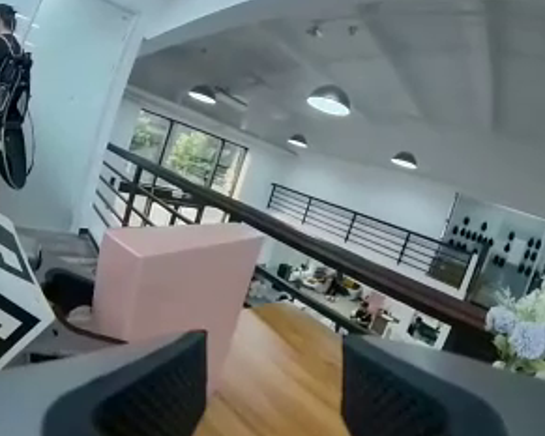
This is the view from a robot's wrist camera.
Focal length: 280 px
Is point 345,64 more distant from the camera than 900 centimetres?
Nope.

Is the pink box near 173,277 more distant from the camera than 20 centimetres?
Yep.

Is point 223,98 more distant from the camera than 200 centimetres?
Yep.

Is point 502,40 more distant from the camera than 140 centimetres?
Yep.

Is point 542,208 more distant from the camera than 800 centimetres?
Nope.

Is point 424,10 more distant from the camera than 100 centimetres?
Yep.

